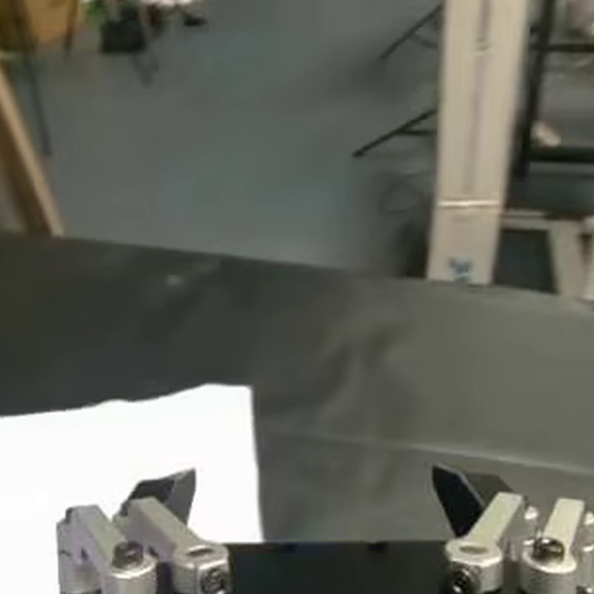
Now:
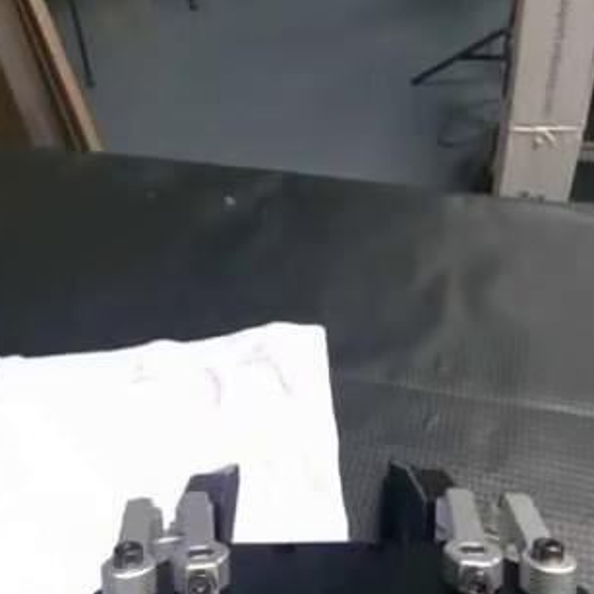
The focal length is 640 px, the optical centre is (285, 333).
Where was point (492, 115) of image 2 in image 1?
[426, 187]
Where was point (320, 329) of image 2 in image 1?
[245, 389]
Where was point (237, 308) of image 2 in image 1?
[178, 373]
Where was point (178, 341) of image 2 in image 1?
[128, 400]
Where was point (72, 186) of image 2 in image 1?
[36, 268]
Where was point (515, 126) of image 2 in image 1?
[442, 201]
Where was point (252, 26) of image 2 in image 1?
[204, 100]
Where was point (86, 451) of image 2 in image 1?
[50, 494]
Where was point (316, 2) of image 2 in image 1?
[264, 80]
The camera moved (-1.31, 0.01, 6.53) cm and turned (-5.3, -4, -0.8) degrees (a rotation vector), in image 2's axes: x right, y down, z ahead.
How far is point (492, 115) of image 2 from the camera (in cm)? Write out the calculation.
In image 1: (426, 187)
Lens distortion: small
Without the rotation = (426, 187) rotated by (5.3, 4, 0.8) degrees = (481, 122)
Shift in x = 481 - 492 = -11 px
Pixels from centre = 481 - 285 = 196 px
Depth = (focal length * move right - pixels from centre * move ahead) / shift = (640 * (-1.31) - 196 * 6.53) / (-11) = (-838.4 - 1279.88) / (-11) = -2118.28 / (-11) = 192.6 cm
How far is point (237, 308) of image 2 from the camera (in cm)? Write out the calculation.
In image 1: (178, 373)
Lens distortion: small
Without the rotation = (178, 373) rotated by (5.3, 4, 0.8) degrees = (223, 312)
Shift in x = 223 - 237 = -14 px
Pixels from centre = 223 - 285 = -62 px
Depth = (focal length * move right - pixels from centre * move ahead) / shift = (640 * (-1.31) - (-62) * 6.53) / (-14) = (-838.4 - (-404.86)) / (-14) = -433.54 / (-14) = 31.0 cm
